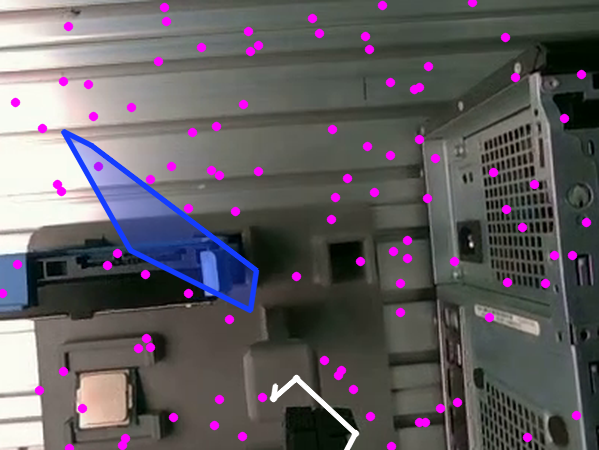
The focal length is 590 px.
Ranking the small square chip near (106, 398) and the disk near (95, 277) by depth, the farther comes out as the small square chip.
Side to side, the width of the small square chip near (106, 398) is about 0.035 m.
